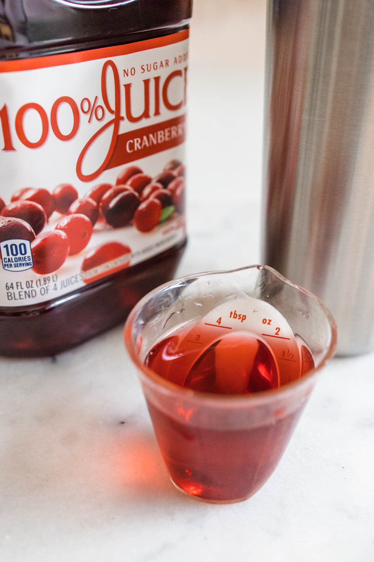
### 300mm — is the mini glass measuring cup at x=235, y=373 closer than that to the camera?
Yes.

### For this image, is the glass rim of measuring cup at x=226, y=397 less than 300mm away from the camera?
Yes.

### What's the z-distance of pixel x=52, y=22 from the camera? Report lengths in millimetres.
Approximately 246mm.

